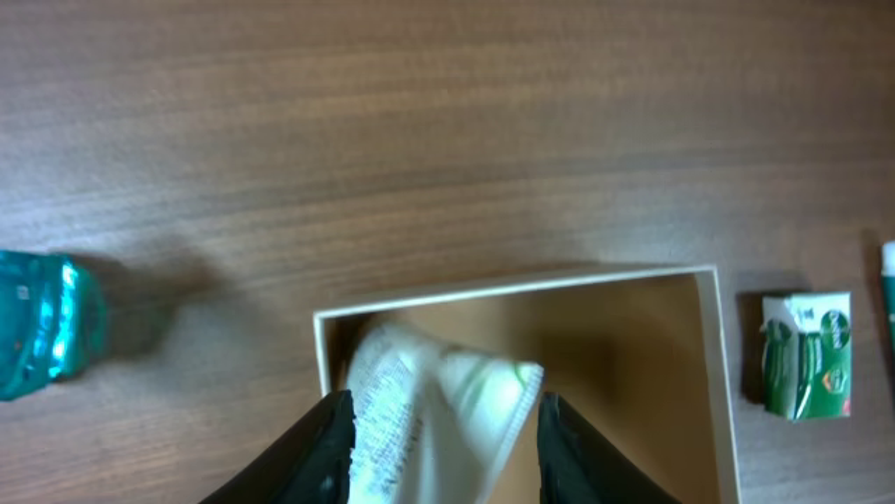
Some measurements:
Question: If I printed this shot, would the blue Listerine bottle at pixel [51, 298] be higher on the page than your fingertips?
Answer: Yes.

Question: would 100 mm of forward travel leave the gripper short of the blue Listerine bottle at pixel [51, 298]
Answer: yes

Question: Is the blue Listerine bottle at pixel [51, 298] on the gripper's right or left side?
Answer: The answer is left.

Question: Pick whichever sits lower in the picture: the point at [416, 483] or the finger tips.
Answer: In the picture, the point at [416, 483] appears lower than the finger tips.

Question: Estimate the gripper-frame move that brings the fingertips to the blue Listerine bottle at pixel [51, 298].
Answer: It's 204 mm to the left, 51 mm down and 126 mm forward in the gripper's frame.

